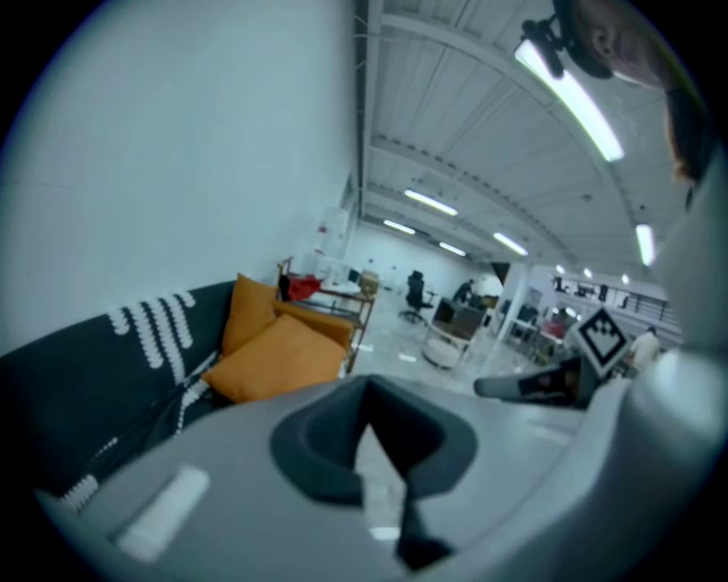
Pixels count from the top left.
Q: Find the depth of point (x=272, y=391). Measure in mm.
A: The depth is 405 mm.
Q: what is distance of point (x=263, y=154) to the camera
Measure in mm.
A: About 595 mm.
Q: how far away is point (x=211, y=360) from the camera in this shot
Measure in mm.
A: 492 mm from the camera.
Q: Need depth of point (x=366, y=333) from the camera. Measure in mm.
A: About 2189 mm from the camera.
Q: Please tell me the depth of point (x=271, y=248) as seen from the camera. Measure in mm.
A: 1006 mm, roughly.
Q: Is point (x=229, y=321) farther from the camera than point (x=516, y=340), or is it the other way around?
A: My answer is point (x=516, y=340).
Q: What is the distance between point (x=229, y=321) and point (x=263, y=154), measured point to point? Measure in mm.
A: My estimate is 762 mm.
